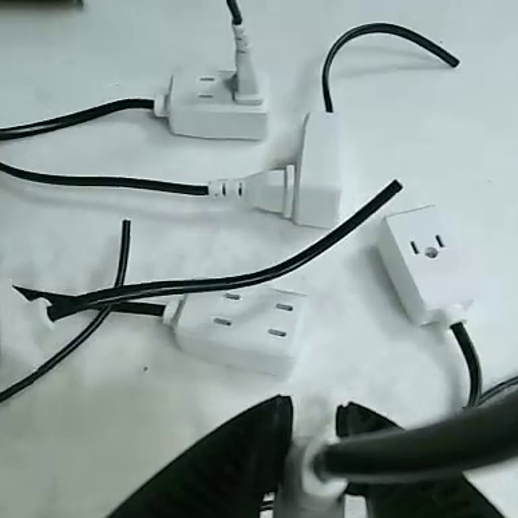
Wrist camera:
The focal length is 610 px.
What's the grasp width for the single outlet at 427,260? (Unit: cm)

3.3 centimeters

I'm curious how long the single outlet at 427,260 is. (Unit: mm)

55 millimeters

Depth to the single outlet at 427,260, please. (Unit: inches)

10.2 inches

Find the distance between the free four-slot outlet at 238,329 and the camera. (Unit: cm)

23.3 centimeters

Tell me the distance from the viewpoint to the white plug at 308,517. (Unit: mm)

120 millimeters

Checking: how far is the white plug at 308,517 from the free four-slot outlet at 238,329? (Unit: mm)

121 millimeters

